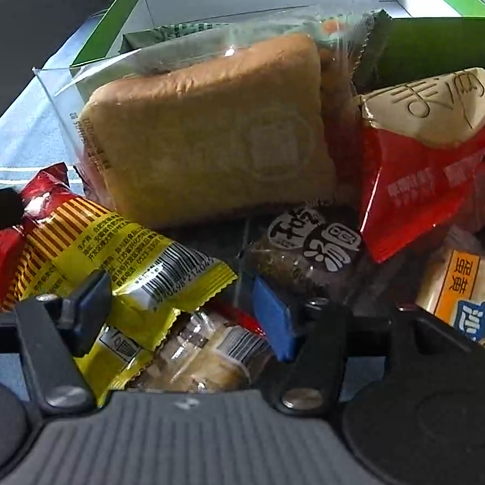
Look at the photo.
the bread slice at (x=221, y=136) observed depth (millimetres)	160
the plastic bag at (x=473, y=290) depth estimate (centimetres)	11
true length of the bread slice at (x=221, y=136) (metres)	0.10
